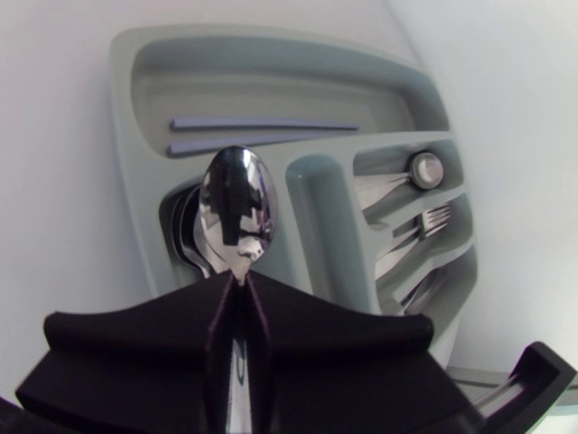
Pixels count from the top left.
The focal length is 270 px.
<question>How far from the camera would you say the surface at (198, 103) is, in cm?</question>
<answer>around 15.7 cm</answer>
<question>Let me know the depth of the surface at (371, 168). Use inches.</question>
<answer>around 9.8 in</answer>
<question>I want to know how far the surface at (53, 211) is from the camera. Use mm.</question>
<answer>around 102 mm</answer>
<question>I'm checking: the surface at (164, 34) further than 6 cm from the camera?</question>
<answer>yes</answer>
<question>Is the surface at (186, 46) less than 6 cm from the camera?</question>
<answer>no</answer>
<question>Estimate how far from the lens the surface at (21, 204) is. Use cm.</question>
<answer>around 9.0 cm</answer>
